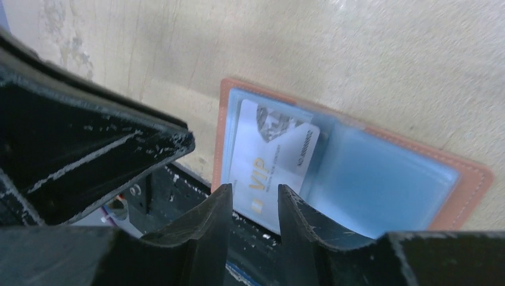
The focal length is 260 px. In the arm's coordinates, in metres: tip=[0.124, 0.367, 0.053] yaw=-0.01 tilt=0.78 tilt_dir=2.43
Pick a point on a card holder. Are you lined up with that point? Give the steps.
Card holder: at (385, 184)
Going straight down, the gripper lands at: (281, 174)
Gap right in the image ~ 0.061 m
Gap up in the image ~ 0.010 m (measured parallel to the ground, though from here the point appears below the landing spot)
Image right, in the arm's axes = (cos(yaw), sin(yaw)) = (cos(-0.01), sin(-0.01)) = (1.000, -0.010)
Image up, in the arm's axes = (-sin(yaw), cos(yaw)) = (0.010, 1.000)
Move = gap right * image right + gap up * image up = 0.061 * (1.000, -0.010) + 0.010 * (0.010, 1.000) = (0.061, 0.009) m
Goal = tip + move = (0.124, 0.367) + (0.061, 0.009) = (0.185, 0.376) m
Distance to move = sqrt(0.061**2 + 0.009**2) = 0.062 m
Lined up (within 0.02 m)? 0.062 >= 0.02, so no
